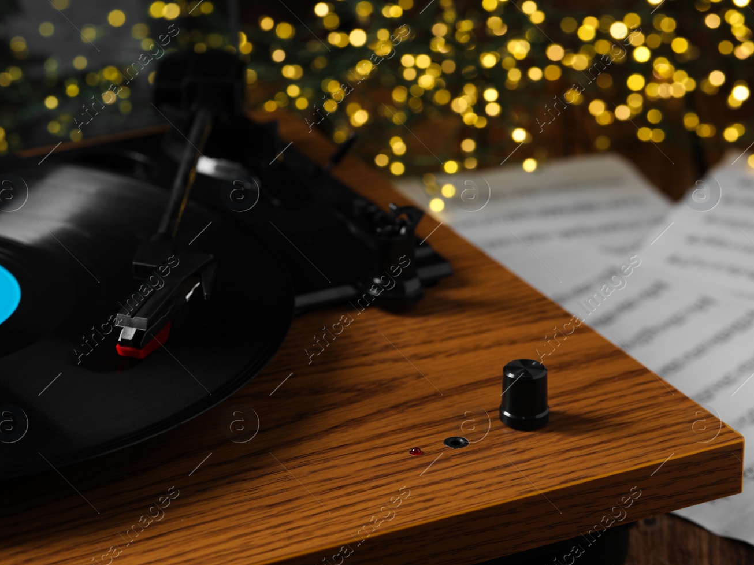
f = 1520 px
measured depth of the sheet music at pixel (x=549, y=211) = 108.5 cm.
